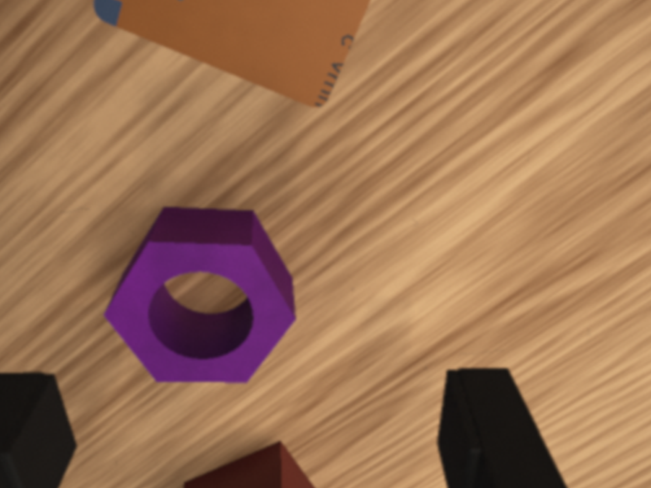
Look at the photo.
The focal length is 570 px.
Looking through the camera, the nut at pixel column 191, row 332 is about 0.15 m away.
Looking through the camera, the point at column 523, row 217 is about 0.15 m away.
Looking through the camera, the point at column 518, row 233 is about 0.15 m away.
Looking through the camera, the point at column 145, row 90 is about 0.13 m away.
